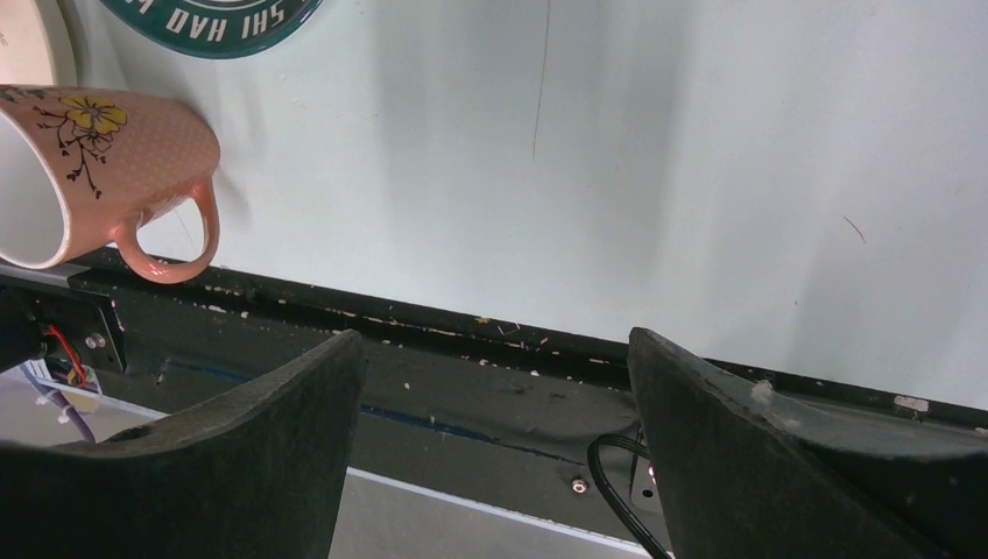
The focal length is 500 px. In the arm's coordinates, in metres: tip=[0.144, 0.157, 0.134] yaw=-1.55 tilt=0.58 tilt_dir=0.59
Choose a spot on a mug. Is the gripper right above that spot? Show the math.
Mug: at (106, 163)
Going straight down, the gripper lands at: (578, 225)
Error right in the picture ≈ -0.205 m
Error up in the picture ≈ 0.033 m
Picture right, in the arm's axes = (cos(yaw), sin(yaw)) = (cos(-1.55), sin(-1.55)) = (0.021, -1.000)
Picture up, in the arm's axes = (-sin(yaw), cos(yaw)) = (1.000, 0.021)
Move = error right × picture right + error up × picture up = -0.205 × (0.021, -1.000) + 0.033 × (1.000, 0.021) = (0.029, 0.206) m
Goal = tip + move = (0.144, 0.157) + (0.029, 0.206) = (0.173, 0.363) m
Distance to move = √(0.029² + 0.206²) = 0.208 m
Lined up (within 0.02 m)? 0.208 ≥ 0.02, so no
